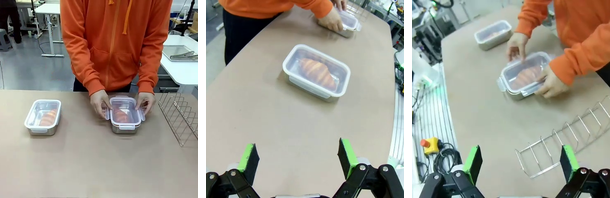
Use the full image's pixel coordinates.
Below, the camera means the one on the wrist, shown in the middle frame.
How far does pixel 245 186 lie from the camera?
0.077 metres

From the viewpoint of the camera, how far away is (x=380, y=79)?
0.558 meters

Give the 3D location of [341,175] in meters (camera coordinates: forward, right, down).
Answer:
(0.352, 0.099, 0.202)

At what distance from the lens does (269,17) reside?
578 millimetres

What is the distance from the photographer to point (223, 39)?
1519mm

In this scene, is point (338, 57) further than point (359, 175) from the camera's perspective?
Yes

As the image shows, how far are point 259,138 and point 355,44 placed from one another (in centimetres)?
56.2

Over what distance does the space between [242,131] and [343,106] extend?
0.304m

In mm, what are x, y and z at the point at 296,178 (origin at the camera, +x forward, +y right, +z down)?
(326, -18, 193)

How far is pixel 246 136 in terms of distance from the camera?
346mm

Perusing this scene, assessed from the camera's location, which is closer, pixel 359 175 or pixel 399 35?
pixel 359 175

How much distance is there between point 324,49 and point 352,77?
151 mm

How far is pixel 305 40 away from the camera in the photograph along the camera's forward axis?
1.838 feet

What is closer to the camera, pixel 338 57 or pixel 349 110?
pixel 349 110

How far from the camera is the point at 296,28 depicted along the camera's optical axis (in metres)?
0.586

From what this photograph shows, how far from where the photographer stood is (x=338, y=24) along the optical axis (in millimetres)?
570

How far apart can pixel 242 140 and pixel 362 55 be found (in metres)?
0.564
